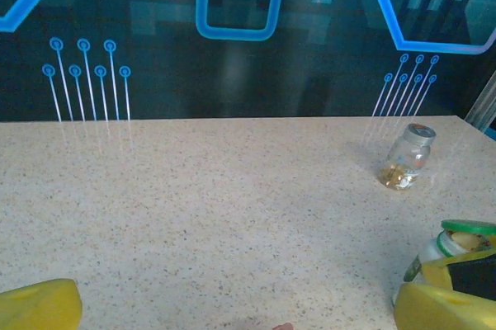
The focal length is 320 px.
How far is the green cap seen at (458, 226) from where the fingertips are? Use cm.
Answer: roughly 25 centimetres
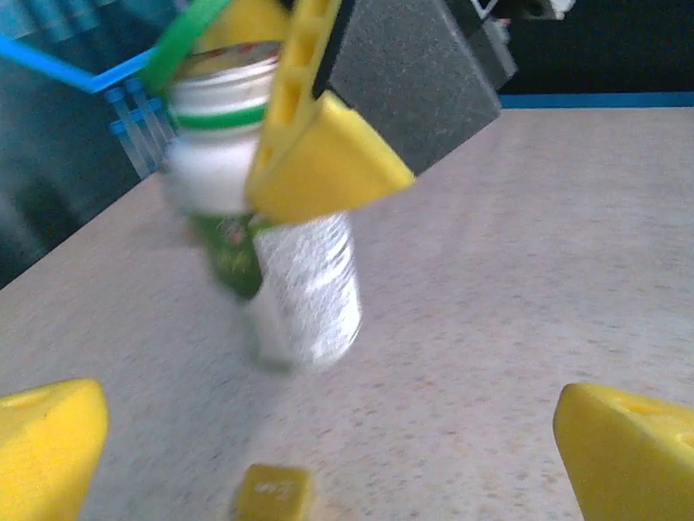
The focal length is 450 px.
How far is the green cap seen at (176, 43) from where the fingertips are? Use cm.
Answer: roughly 9 centimetres
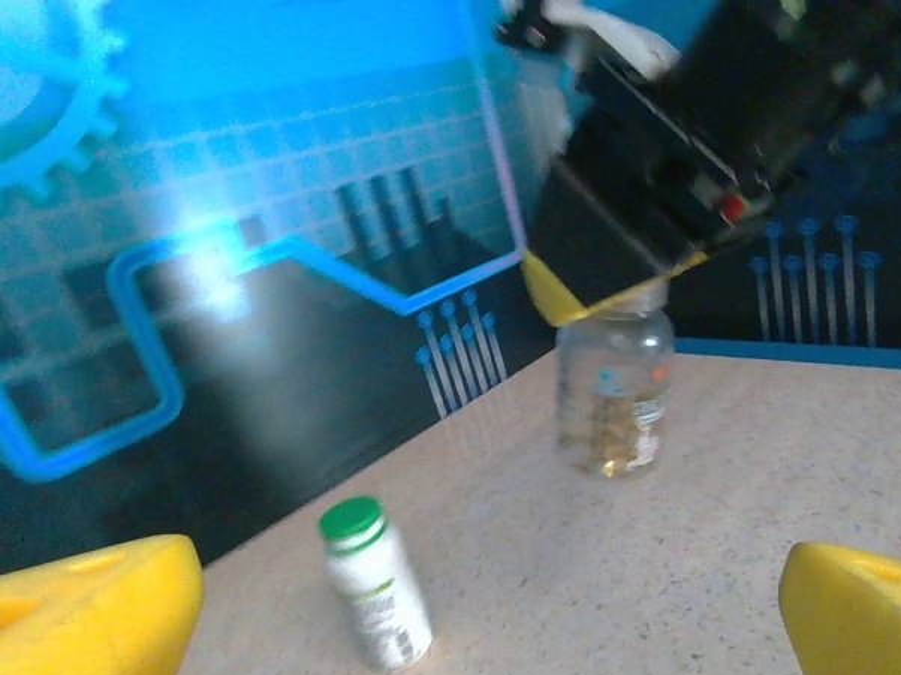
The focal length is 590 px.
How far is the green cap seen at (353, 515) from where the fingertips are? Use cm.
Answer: roughly 28 centimetres
